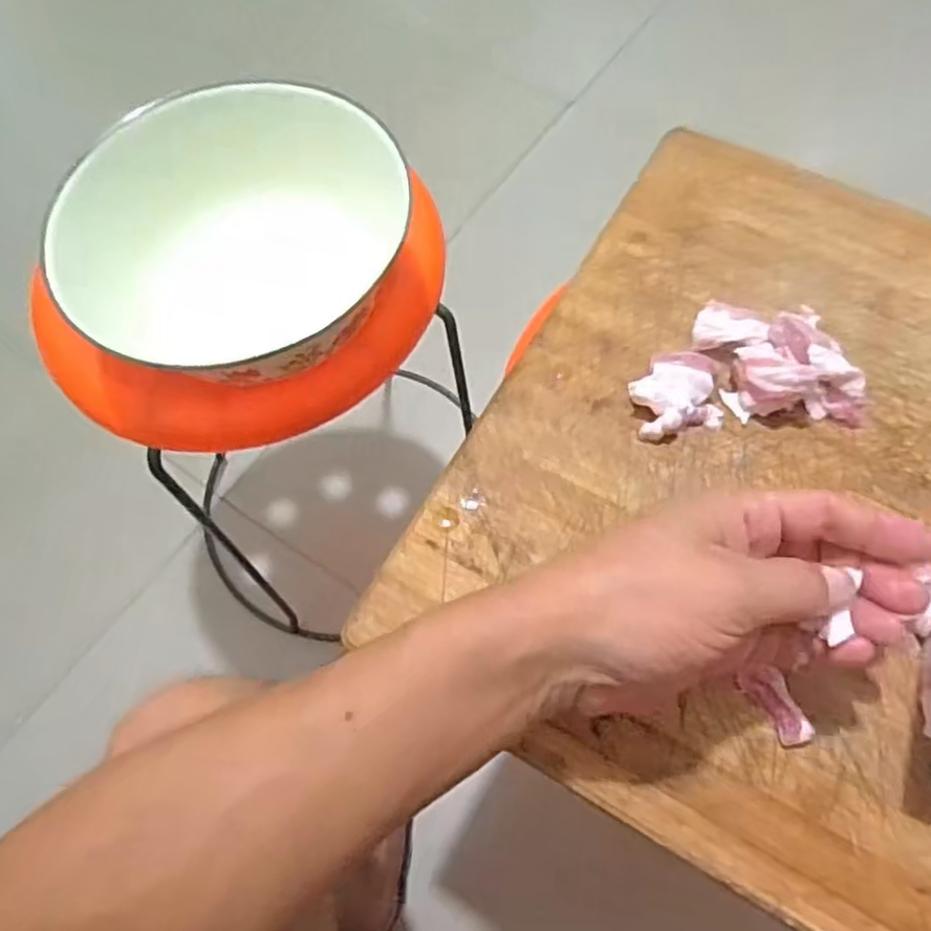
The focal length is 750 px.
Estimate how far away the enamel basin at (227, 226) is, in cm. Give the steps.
Endpoints: (44, 226), (407, 226)
True size ≈ 21.2 cm
Apparent size = 407 - 44 = 363 px
Depth = focal length * true size / apparent size = 750 * 21.2 / 363 = 43.8 cm
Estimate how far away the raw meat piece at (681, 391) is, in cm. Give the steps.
Endpoints: (627, 389), (719, 366)
True size ≈ 5.1 cm
Apparent size = sqrt((719 - 627)^2 + (389 - 366)^2) = 95 px
Depth = focal length * true size / apparent size = 750 * 5.1 / 95 = 40.3 cm
